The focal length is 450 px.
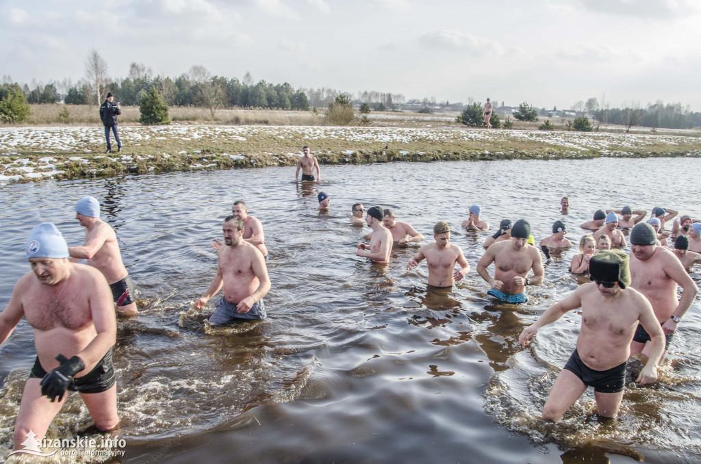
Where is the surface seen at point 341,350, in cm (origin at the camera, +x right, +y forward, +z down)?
(-12, 560, 149)

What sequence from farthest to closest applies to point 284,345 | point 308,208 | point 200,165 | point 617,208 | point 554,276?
point 200,165, point 617,208, point 308,208, point 554,276, point 284,345

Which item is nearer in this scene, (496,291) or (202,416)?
(202,416)

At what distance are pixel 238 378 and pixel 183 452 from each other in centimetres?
118

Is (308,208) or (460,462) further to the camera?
(308,208)

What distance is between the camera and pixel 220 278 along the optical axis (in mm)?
6223

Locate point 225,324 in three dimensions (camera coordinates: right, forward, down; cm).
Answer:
(-171, 612, 126)

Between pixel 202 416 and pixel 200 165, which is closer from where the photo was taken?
pixel 202 416

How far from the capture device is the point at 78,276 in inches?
139

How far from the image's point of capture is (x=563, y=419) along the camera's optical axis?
4.25 meters

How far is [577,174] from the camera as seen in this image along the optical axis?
2438 centimetres

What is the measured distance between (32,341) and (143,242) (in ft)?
14.1

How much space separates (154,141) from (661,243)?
20191mm

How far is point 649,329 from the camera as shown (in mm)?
4004

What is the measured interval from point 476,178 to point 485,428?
18.4m

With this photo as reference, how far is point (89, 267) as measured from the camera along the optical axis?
3.60 meters

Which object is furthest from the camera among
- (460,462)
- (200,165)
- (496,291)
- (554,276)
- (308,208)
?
(200,165)

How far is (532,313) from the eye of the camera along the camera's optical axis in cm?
682

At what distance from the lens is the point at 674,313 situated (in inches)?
198

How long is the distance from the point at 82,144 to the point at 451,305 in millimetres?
18360

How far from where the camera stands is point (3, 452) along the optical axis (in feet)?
12.1

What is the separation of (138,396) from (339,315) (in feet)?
9.60

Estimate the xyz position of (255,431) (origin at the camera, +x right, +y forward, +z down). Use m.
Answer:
(-0.87, 4.08, 1.82)
